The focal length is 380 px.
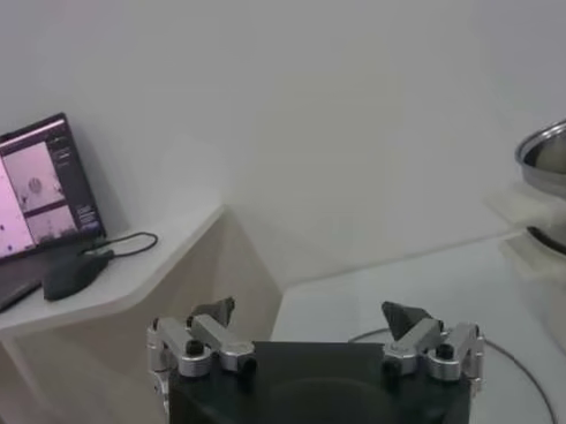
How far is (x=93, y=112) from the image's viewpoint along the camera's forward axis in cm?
75.3

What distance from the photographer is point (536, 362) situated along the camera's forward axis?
39.8cm

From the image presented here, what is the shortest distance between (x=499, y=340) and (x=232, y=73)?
586 millimetres

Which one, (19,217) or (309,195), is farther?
(19,217)

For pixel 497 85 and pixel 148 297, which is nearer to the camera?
pixel 497 85

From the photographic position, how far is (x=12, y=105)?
2.565 ft

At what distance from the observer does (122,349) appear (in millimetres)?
875

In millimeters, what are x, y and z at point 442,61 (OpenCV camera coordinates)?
(261, -246, 618)

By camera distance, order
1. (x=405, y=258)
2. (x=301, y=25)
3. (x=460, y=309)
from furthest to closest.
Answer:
(x=405, y=258), (x=301, y=25), (x=460, y=309)

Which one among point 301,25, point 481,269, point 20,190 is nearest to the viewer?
point 481,269

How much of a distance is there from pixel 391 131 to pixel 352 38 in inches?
6.64

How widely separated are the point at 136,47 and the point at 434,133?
556mm

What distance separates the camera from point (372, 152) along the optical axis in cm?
67.6

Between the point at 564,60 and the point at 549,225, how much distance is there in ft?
1.401

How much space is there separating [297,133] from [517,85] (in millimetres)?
368

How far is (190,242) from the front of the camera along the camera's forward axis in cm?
58.6

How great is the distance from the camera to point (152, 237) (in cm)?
65.1

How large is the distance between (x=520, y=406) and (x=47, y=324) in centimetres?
52.2

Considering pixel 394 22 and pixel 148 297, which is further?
pixel 148 297

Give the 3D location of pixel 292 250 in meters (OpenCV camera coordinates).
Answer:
(0.019, 0.076, 0.748)

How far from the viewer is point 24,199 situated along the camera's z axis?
78.2cm

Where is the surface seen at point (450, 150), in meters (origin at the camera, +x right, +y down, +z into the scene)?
(0.290, -0.107, 0.652)

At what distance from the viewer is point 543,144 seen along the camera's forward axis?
1.402 feet
